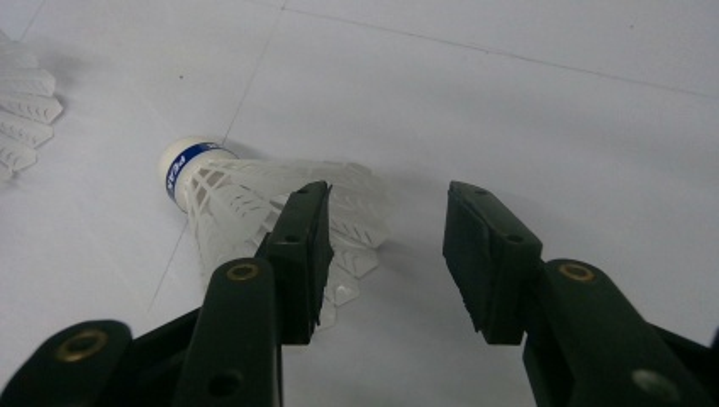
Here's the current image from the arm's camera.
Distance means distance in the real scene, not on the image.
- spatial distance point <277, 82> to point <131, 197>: 7 centimeters
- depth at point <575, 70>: 14 centimeters
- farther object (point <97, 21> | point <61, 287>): point <97, 21>
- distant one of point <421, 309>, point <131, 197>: point <131, 197>
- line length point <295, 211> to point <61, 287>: 11 centimeters
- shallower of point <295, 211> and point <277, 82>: point <295, 211>
